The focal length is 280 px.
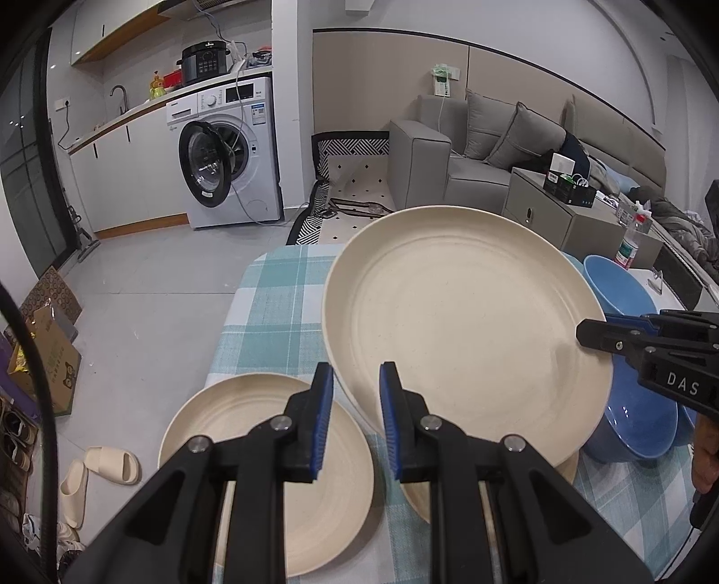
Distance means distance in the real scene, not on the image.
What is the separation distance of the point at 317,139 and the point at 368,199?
0.564 m

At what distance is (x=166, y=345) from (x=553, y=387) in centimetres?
111.4

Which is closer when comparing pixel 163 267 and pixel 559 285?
pixel 559 285

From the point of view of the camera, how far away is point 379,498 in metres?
0.192

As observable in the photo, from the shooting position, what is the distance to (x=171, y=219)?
5.025 feet

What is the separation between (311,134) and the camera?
5.115 feet

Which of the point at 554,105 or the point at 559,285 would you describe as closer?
the point at 559,285

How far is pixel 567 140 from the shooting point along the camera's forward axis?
3.594ft

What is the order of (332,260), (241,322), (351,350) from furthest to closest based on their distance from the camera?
1. (332,260)
2. (241,322)
3. (351,350)

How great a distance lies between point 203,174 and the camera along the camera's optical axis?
1.215 metres

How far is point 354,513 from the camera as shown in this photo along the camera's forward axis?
0.170m

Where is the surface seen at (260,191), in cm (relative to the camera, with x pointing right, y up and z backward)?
(-53.2, 59.1, -137.5)

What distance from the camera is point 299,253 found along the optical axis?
0.465m

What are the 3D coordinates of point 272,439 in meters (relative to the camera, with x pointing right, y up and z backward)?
(-0.023, -0.039, -0.066)

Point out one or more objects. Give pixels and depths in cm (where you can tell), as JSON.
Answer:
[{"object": "checked tablecloth", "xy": [279, 315], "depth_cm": 35.7}, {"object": "bottle", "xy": [632, 243]}, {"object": "washing machine", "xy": [229, 166], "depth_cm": 105.5}, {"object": "large cream plate", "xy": [463, 324], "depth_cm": 16.6}]

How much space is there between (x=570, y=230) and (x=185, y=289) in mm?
1512

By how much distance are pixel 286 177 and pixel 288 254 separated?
3.674 feet

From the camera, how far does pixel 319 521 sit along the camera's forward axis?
0.569 ft
